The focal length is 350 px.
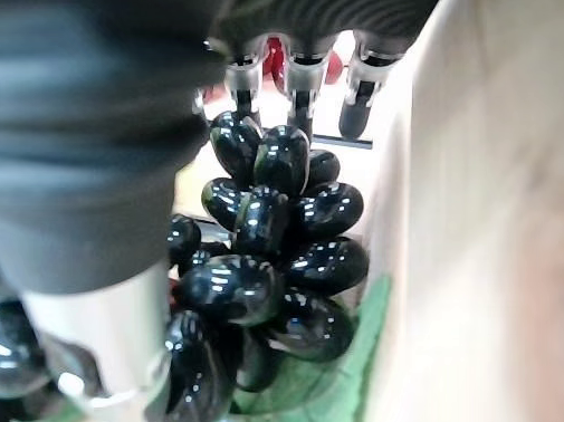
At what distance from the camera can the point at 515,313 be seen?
6.7 centimetres

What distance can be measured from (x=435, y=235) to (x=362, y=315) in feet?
0.140

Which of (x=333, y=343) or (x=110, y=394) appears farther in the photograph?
(x=333, y=343)

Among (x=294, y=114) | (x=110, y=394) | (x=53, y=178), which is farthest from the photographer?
(x=294, y=114)

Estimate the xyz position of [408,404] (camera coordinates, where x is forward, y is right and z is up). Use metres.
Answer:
(0.092, 0.032, -0.049)

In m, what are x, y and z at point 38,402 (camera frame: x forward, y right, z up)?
(0.091, -0.066, -0.052)

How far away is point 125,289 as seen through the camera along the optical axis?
6.3cm

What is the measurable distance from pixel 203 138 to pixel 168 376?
6.0 centimetres

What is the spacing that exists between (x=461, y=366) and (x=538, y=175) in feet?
0.134

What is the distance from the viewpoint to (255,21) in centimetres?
8.7

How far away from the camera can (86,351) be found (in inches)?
2.59

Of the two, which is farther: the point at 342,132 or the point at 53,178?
the point at 342,132

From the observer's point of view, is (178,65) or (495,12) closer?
(178,65)

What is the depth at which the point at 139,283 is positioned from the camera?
0.213 ft

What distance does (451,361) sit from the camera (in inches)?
3.14

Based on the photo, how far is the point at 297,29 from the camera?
9.1 centimetres

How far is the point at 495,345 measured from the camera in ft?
0.228

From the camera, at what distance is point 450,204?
0.091 metres

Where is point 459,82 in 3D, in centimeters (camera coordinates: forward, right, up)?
(9.8, 4.6, 3.3)

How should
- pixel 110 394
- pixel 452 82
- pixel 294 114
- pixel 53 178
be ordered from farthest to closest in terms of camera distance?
pixel 294 114 > pixel 452 82 > pixel 110 394 > pixel 53 178

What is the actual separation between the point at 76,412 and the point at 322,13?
0.463 feet

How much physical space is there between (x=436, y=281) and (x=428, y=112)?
5.2cm

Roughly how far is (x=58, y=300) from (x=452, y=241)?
0.277ft
